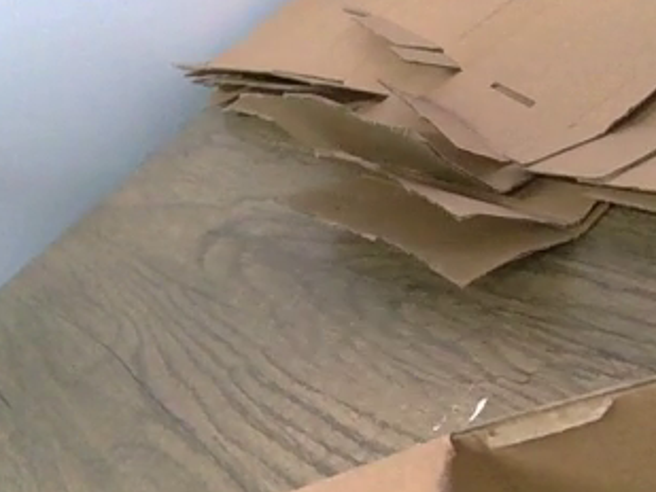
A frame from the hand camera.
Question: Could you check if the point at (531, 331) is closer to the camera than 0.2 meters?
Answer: No.

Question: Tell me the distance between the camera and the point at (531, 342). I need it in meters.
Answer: 0.315

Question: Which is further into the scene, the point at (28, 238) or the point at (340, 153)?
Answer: point at (28, 238)

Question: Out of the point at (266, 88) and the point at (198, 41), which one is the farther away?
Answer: point at (198, 41)

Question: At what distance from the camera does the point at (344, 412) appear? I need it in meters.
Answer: 0.347

